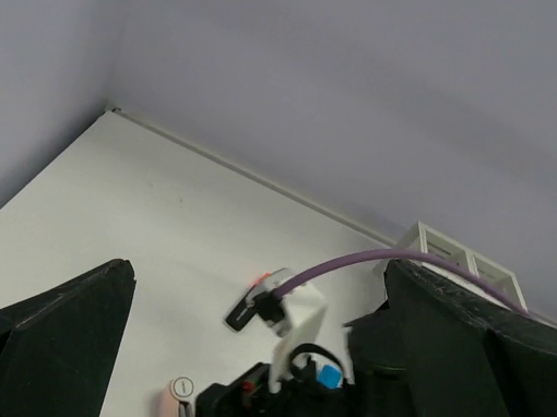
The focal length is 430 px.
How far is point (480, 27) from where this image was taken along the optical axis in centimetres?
62.7

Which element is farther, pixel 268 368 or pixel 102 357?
pixel 268 368

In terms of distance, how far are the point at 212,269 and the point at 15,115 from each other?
0.985ft

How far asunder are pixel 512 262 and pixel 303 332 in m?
0.73

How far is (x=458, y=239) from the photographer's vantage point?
847mm

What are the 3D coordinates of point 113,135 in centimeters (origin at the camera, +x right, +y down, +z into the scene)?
(-26.6, -11.6, 68.5)

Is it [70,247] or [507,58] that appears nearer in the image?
[70,247]

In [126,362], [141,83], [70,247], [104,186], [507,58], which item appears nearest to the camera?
[126,362]

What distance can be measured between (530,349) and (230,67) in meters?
0.70

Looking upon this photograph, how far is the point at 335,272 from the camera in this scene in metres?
0.69

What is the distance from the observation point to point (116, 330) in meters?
0.14

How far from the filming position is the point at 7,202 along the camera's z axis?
544mm

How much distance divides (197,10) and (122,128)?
0.22 m

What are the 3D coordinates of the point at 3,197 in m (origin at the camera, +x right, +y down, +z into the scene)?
(-0.347, -0.014, 0.533)

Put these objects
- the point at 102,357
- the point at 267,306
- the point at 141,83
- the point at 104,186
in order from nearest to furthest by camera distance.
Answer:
the point at 102,357 < the point at 267,306 < the point at 104,186 < the point at 141,83

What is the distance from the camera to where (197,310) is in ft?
1.70

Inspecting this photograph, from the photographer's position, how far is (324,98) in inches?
28.35

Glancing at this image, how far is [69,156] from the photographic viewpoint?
608 mm

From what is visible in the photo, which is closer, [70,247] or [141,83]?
[70,247]

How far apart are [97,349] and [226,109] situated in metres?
0.67

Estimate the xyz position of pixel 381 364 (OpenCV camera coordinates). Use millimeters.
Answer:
(54, 81, 220)

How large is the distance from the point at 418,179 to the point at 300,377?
0.57 meters

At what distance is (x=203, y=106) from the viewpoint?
2.485 ft
